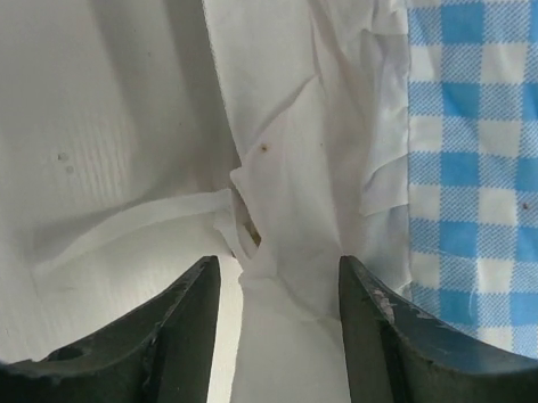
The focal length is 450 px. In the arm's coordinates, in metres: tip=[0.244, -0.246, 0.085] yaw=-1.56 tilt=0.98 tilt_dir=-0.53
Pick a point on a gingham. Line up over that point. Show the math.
Gingham: pixel (526, 25)
Spot straight below the gripper: (266, 254)
Offset right in the image ~ 0.032 m
Offset up in the image ~ 0.066 m
Image right, in the arm's axes = (cos(yaw), sin(yaw)) = (cos(-1.56), sin(-1.56)) = (0.011, -1.000)
Image up, in the arm's axes = (-sin(yaw), cos(yaw)) = (1.000, 0.011)
Move = offset right * image right + offset up * image up = 0.032 * (0.011, -1.000) + 0.066 * (1.000, 0.011) = (0.066, -0.031) m
Target = tip + move = (0.244, -0.246) + (0.066, -0.031) = (0.310, -0.277) m
Length of the move = sqrt(0.066**2 + (-0.031)**2) = 0.073 m
Already lined up (within 0.02 m)? 0.073 >= 0.02, so no
